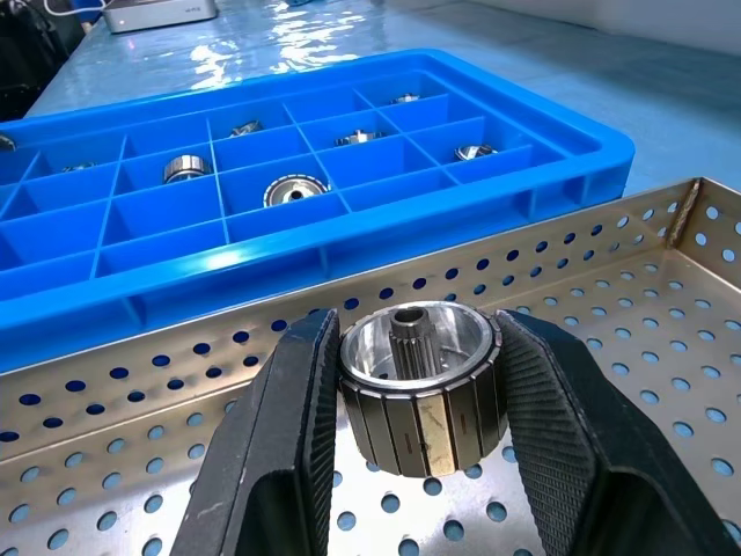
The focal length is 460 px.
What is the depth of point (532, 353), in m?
0.076
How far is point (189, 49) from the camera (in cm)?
71.3
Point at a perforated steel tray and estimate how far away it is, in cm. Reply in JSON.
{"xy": [648, 346], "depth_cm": 18.5}
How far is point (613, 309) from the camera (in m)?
0.203
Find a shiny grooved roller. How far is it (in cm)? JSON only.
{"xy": [420, 387], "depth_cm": 7.7}
